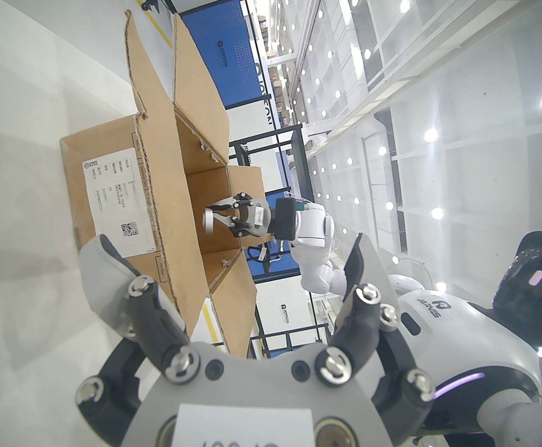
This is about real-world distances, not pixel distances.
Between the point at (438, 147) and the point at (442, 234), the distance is 177 centimeters.
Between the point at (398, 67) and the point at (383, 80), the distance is 42 centimeters.
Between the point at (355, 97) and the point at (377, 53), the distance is 93 centimeters.
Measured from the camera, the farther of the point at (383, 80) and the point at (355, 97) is the point at (355, 97).
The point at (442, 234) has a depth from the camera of 409 centimeters.
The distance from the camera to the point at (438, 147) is 378 centimeters.
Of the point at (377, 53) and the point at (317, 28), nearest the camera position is the point at (377, 53).
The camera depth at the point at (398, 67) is 361 centimeters.
